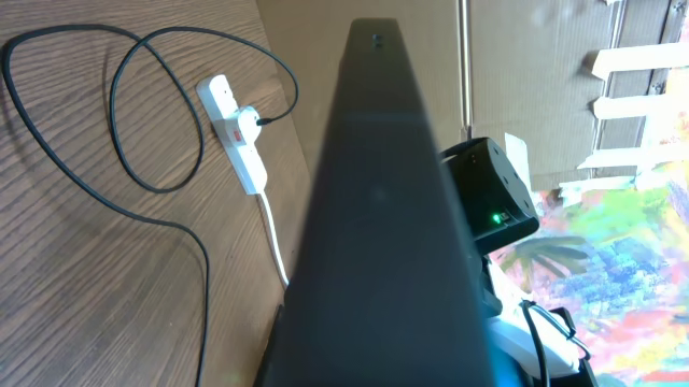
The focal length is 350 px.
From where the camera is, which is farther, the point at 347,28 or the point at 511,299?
the point at 347,28

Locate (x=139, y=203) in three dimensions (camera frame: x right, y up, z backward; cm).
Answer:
(-22.6, -1.0, -38.1)

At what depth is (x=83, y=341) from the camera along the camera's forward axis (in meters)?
0.30

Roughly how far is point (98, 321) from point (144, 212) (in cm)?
12.0

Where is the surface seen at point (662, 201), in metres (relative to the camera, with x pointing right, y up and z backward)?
(0.865, -0.019, -0.943)

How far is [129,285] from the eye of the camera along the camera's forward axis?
0.35m

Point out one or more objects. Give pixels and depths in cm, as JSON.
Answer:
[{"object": "socket", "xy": [238, 128], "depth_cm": 53.3}]

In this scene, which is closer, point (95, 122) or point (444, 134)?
point (95, 122)

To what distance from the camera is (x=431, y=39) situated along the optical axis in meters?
0.78

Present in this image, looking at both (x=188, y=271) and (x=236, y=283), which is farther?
(x=236, y=283)

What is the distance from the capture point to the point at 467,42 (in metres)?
0.78

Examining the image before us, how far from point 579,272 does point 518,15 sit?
0.83 meters

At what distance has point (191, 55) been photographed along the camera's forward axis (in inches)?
20.07

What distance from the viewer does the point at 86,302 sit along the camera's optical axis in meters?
0.31

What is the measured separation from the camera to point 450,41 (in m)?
0.78

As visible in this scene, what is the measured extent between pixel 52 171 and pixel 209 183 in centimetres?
22.5

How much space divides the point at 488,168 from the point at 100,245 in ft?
1.14

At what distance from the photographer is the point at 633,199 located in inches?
37.40
